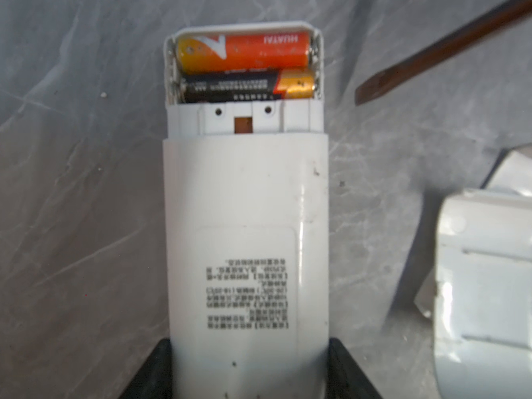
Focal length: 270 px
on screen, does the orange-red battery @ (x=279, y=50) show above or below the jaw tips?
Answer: Above
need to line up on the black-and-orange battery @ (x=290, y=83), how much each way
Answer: Right: 1.4 cm; up: 8.1 cm
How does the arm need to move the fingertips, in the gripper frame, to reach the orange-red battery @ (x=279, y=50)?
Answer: Right: 1.1 cm; up: 9.0 cm; forward: 3.6 cm
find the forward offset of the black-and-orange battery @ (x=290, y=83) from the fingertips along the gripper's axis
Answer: 3.1 cm
